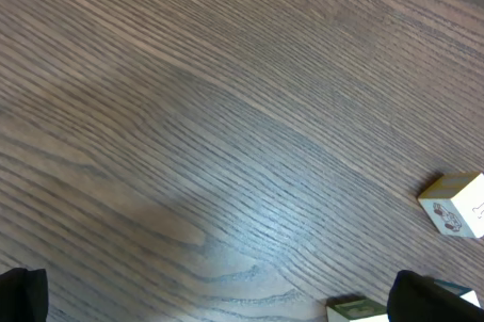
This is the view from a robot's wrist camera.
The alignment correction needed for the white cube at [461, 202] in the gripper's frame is 159 mm right and 41 mm down.
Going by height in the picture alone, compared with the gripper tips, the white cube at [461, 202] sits higher.
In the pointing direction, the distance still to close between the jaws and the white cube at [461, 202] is 112 mm.
